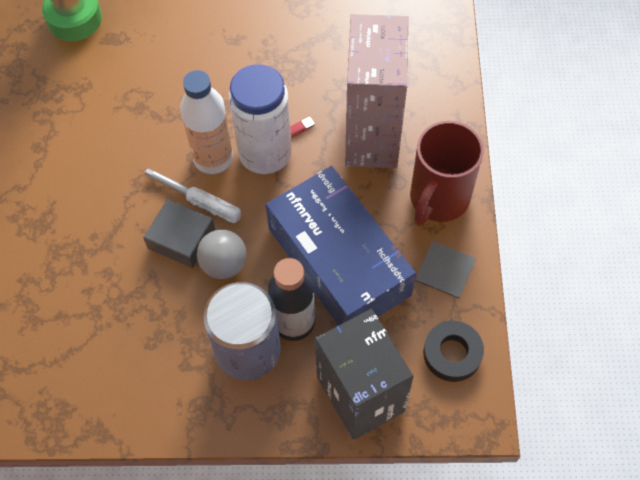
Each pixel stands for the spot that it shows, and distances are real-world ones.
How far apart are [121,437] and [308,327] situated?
9.26 inches

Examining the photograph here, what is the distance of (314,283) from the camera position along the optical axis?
1.05 metres

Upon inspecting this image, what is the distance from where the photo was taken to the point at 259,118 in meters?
1.04

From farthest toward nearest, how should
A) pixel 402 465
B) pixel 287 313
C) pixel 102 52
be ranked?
pixel 402 465, pixel 102 52, pixel 287 313

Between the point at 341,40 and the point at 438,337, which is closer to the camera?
the point at 438,337

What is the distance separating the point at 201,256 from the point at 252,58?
0.32 meters

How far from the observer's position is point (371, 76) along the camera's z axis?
100.4cm

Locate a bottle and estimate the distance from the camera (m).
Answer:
(292, 300), 0.961 m

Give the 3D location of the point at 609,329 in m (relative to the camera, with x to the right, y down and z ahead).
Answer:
(0.538, 0.166, 1.728)

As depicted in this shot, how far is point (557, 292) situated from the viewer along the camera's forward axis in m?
1.76

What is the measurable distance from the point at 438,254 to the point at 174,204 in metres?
0.32

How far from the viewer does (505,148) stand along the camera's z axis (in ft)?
6.25

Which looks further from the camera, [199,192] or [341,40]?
[341,40]

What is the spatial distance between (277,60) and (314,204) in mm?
266

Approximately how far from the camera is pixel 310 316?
1.01m

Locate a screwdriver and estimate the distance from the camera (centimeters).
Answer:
(200, 198), 111.7 centimeters

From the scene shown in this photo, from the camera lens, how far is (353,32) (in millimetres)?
1031

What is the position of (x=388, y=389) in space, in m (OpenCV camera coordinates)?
(0.066, 0.144, 0.897)

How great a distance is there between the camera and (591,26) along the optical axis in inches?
80.40
